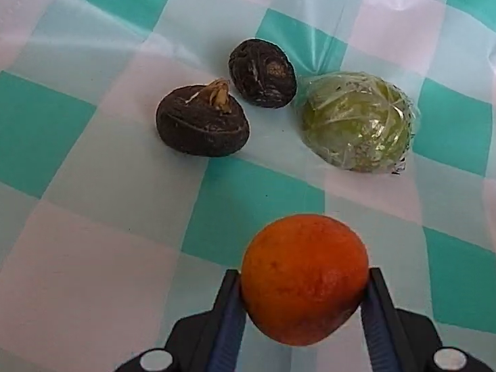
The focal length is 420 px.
Estimate the distance that separates the plastic-wrapped yellow-green fruit located at (358, 121) and the wrinkled dark fruit located at (264, 75). Answer in metres. Reply in plain English. Answer: The actual distance between the plastic-wrapped yellow-green fruit located at (358, 121) and the wrinkled dark fruit located at (264, 75) is close to 0.054 m.
Give me the width of the small orange located at (305, 264), please. Answer in metres. Reply in plain English. Answer: Width-wise, the small orange located at (305, 264) comes in at 0.034 m.
For a two-finger grasp, how wide is the plastic-wrapped yellow-green fruit located at (358, 121) (metres)? Reply in plain English. Answer: To grasp the plastic-wrapped yellow-green fruit located at (358, 121), the gripper must open about 0.063 m.
distance from camera to the wrinkled dark fruit located at (264, 75) (metres)? Reply in plain English. Answer: The wrinkled dark fruit located at (264, 75) is at a depth of 0.211 m.
How far is the small orange located at (305, 264) from where the picture was taken (metres)? Reply in plain English. Answer: Measured from the camera, the small orange located at (305, 264) is 0.106 m away.
